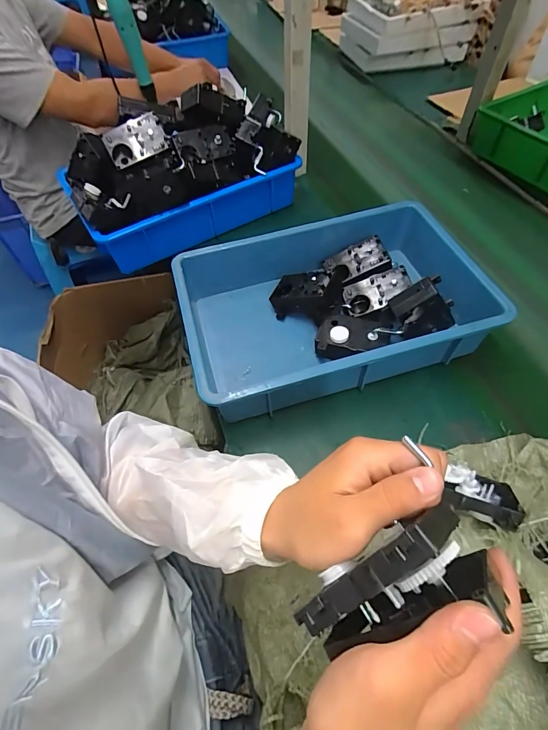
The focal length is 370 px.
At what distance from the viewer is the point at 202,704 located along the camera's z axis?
0.401 m

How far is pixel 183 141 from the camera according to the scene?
674 mm

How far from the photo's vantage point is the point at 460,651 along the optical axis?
0.548 ft

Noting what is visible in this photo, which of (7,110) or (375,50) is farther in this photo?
(375,50)

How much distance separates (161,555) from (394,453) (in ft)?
1.095

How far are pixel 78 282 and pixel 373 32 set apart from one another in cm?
127.0

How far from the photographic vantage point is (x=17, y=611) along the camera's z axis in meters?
0.212

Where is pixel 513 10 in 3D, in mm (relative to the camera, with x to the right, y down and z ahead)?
(530, -787, 820)

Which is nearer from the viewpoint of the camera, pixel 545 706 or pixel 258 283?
pixel 545 706

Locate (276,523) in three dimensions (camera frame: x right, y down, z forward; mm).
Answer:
(1, 107, 249)

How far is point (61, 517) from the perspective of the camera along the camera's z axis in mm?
269

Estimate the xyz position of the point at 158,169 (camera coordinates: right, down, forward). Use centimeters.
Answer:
(-19.0, -32.4, 61.2)

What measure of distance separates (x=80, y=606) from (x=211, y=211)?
0.630 m

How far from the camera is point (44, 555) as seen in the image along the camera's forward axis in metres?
0.247

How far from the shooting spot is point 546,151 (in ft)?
2.559

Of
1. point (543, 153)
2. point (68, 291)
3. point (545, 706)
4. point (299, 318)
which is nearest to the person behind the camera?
point (545, 706)

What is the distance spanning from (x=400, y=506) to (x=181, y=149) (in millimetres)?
718

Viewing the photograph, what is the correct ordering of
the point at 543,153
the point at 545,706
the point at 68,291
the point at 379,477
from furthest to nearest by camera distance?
the point at 68,291
the point at 543,153
the point at 545,706
the point at 379,477

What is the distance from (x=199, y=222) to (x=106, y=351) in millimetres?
870

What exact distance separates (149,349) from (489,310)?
1.016 meters

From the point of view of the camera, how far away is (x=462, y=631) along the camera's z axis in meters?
0.170

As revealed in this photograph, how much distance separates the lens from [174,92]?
2.981 ft

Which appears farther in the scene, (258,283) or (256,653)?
(258,283)
